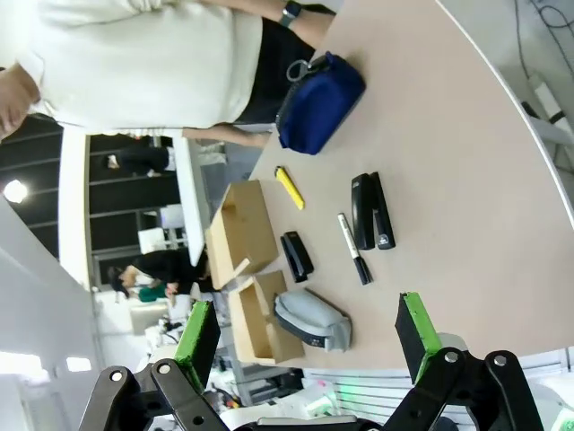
Prompt: Which object lies further away from the lens, the spot at (220, 372) or the spot at (153, 373)?
Response: spot at (220, 372)

Prompt: Please determine how far apart the spot at (91, 209) and the spot at (153, 373) are. Answer in metres. A rough figure will do. Digits only.
Response: 7.0

Prompt: how far away is the spot at (91, 265) from the spot at (504, 13)
Answer in metres. A rough figure will do. Digits only.
Response: 6.7

Prompt: Please estimate how far the spot at (77, 312) lies from the spot at (360, 184). Answer in metres. A rough figure will do. Digits only.
Response: 5.1

Prompt: Is the spot at (91, 209) in front of the spot at (360, 184), as seen from the camera?
Response: no

Prompt: What's the depth of the spot at (91, 265) in this frame in metres? A rough figure will do. Digits only.
Response: 5.5

